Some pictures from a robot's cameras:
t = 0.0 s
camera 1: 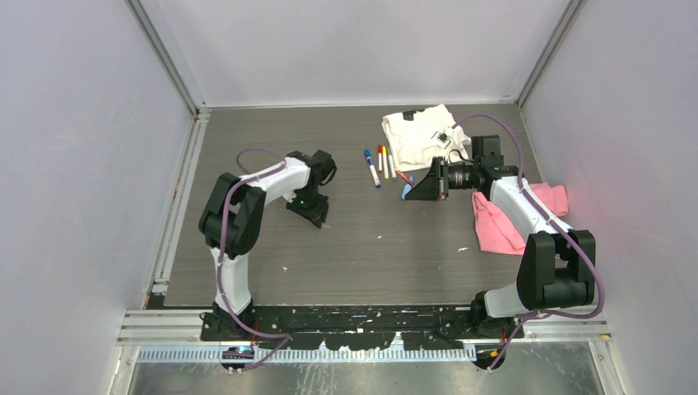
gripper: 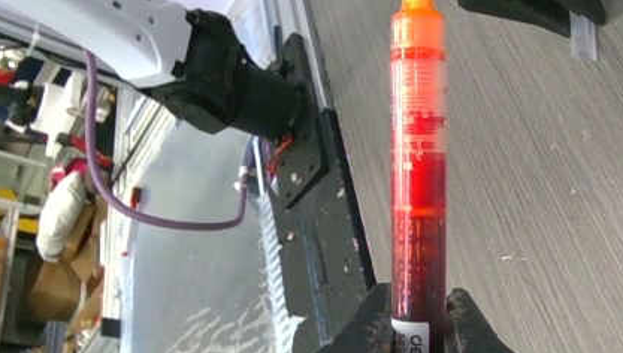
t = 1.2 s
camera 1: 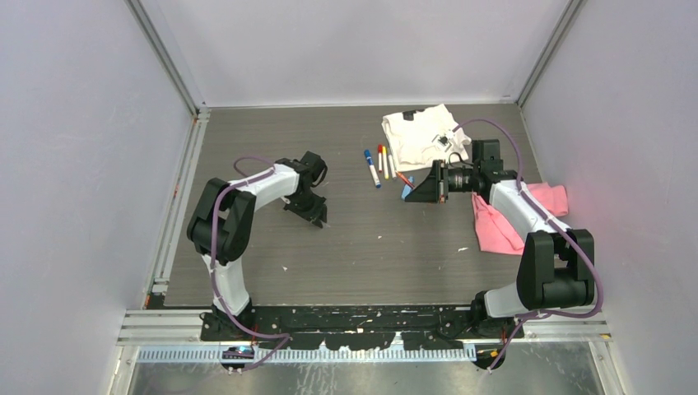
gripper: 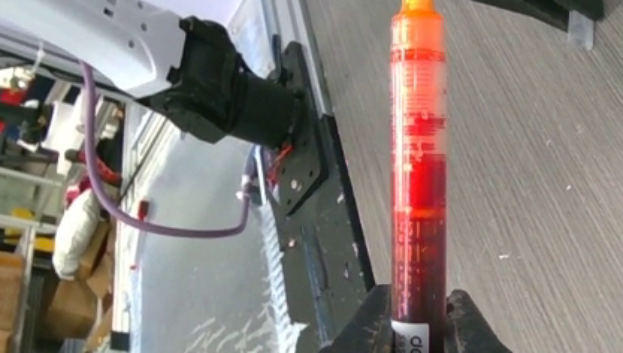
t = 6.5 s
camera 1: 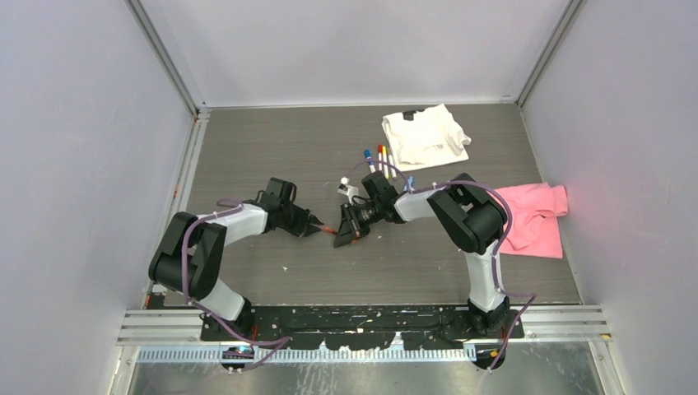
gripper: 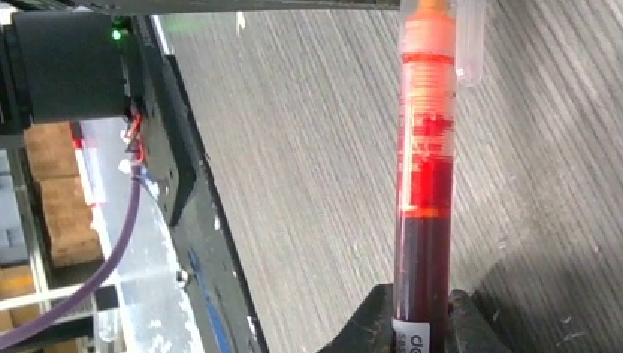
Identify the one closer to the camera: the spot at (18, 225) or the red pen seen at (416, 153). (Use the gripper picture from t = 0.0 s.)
The red pen seen at (416, 153) is nearer the lens.
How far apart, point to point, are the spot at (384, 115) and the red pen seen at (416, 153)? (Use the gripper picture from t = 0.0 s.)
Roughly 43.0cm in a straight line.
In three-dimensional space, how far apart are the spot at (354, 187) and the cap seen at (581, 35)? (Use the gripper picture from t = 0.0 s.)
It's about 23.1cm.
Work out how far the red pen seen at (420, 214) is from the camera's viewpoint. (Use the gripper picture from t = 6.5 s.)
Close to 10.7cm.
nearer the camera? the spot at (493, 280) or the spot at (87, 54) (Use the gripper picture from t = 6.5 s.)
The nearer one is the spot at (493, 280).
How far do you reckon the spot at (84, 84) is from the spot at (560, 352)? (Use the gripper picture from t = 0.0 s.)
Close to 142.2cm.
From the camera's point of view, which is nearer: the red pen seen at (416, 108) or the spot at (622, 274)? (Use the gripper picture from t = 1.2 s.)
The red pen seen at (416, 108) is closer to the camera.
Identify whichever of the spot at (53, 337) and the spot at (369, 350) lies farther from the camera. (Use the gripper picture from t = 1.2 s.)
The spot at (53, 337) is the more distant one.
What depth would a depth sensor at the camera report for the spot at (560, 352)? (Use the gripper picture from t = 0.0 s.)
Roughly 32.0cm.
